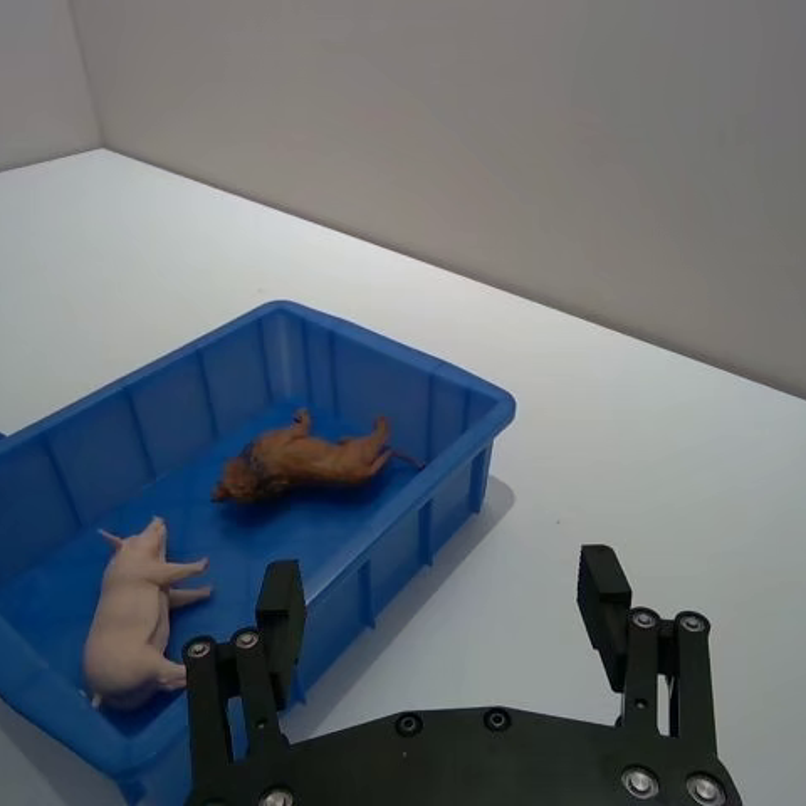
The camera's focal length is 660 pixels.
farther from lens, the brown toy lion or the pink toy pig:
the brown toy lion
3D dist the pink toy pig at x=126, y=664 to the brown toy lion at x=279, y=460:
130 mm
